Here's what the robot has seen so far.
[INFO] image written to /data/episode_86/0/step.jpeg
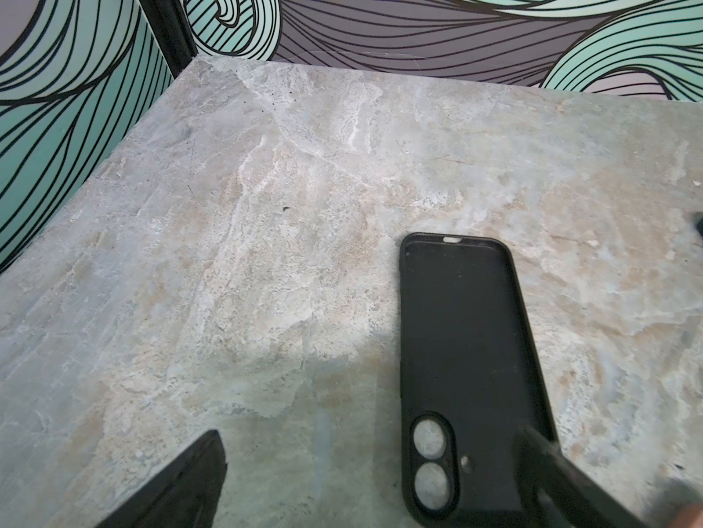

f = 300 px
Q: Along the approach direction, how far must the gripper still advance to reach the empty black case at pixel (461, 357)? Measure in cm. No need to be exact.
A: 7 cm
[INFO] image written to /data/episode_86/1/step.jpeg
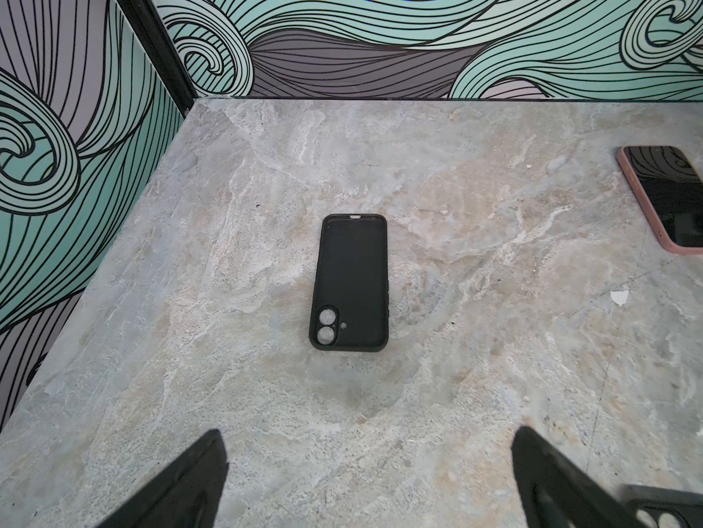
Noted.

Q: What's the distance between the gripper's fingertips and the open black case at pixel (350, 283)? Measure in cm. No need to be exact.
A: 22 cm
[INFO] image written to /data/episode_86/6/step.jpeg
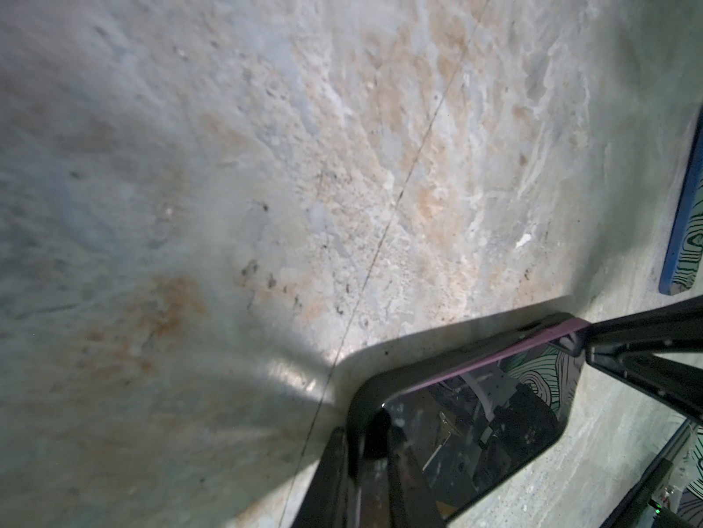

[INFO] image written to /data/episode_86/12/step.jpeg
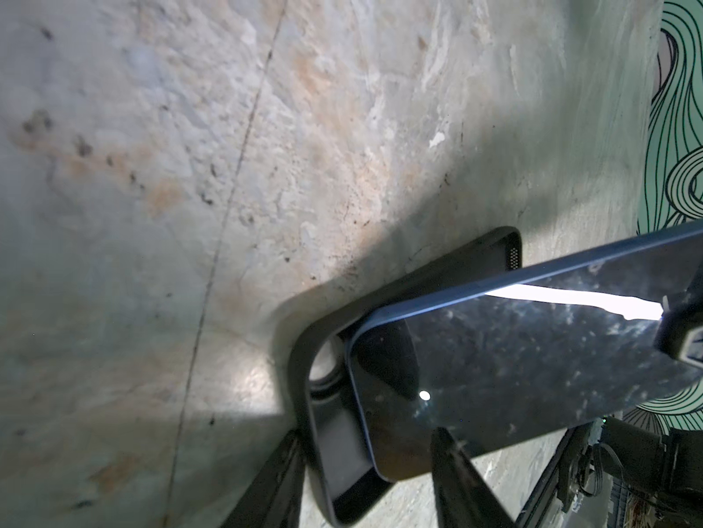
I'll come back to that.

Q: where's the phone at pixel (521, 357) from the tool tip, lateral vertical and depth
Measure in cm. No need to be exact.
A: 6 cm to the right; 2 cm up; 2 cm forward
